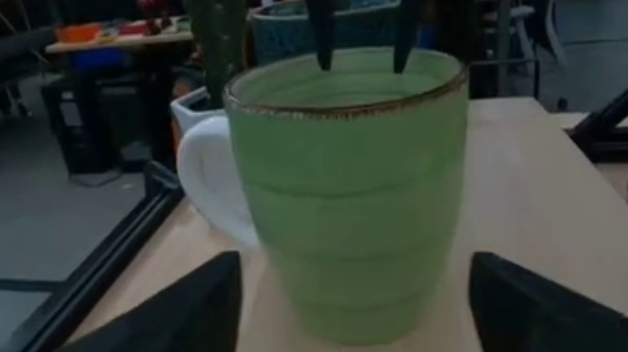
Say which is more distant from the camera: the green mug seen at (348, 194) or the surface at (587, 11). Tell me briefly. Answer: the surface at (587, 11)
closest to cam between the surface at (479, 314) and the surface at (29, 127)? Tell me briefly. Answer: The surface at (479, 314).
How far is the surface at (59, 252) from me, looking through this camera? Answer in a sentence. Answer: Its depth is about 7.3 feet.
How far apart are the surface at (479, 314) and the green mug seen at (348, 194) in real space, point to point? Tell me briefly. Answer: Roughly 0.2 feet.
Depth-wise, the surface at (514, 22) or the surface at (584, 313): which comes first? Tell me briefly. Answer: Closer: the surface at (584, 313)
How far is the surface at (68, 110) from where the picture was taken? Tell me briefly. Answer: About 9.6 feet from the camera.
